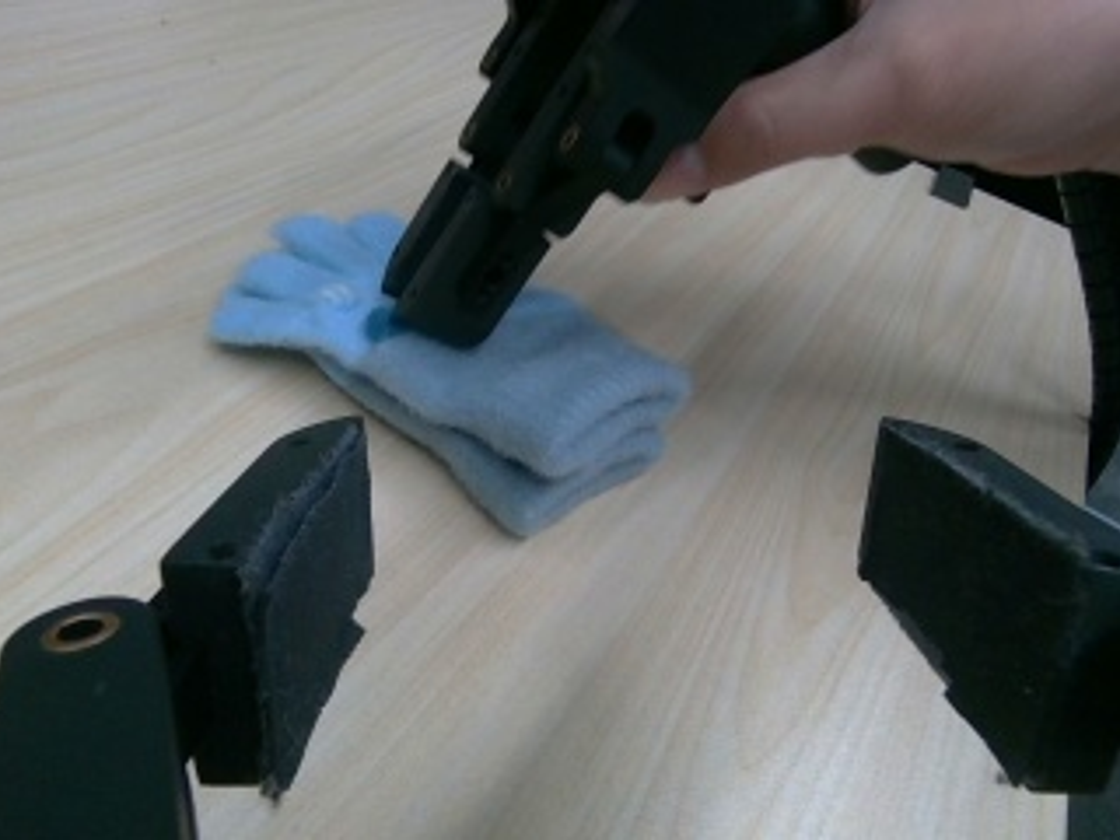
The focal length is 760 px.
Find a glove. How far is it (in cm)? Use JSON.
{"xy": [512, 397], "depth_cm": 18.5}
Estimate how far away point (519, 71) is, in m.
0.186
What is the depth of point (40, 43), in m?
0.320
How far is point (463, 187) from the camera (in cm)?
18.5
